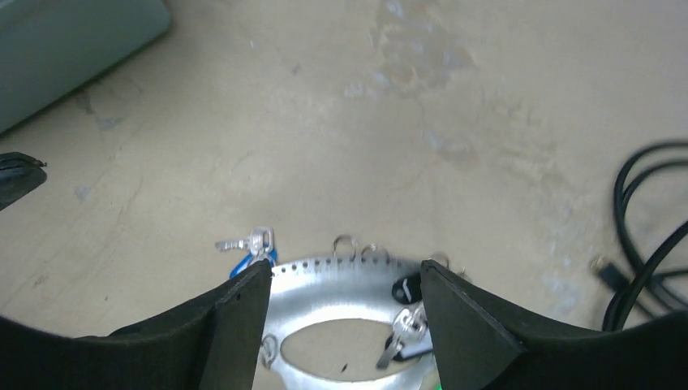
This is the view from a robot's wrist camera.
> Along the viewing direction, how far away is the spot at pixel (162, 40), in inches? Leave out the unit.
13.7
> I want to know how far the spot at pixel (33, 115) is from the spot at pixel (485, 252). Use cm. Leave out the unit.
45.0
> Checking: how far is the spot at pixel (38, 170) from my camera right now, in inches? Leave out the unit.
4.0
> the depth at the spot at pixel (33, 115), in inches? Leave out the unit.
13.7
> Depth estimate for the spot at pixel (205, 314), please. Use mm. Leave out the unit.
86
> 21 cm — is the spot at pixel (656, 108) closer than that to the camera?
no
